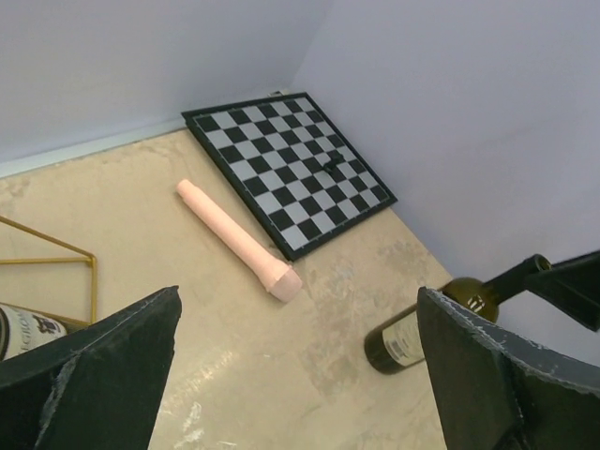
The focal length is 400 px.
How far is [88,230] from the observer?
526 millimetres

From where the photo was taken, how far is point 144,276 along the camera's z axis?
52.4 centimetres

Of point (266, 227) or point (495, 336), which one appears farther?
point (266, 227)

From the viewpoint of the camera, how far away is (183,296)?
1.743ft

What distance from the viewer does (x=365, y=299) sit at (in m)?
0.66

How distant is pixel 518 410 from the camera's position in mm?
72

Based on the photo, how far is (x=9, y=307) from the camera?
1.093 ft

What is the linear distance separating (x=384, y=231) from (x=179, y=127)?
0.42m

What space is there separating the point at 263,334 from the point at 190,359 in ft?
0.34

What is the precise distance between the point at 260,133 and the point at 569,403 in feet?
2.37

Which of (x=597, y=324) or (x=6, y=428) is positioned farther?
(x=597, y=324)

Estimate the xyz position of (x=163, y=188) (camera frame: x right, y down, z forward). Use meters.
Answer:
(-0.202, -0.054, 0.610)

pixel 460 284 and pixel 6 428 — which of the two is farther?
pixel 460 284

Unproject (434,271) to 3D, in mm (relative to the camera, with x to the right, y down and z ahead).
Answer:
(265, 91, 779)

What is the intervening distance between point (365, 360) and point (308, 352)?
9.4 cm

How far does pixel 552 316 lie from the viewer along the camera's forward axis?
72.4cm

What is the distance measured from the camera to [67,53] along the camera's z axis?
0.49 metres

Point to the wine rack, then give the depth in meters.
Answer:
(91, 277), 0.495 meters
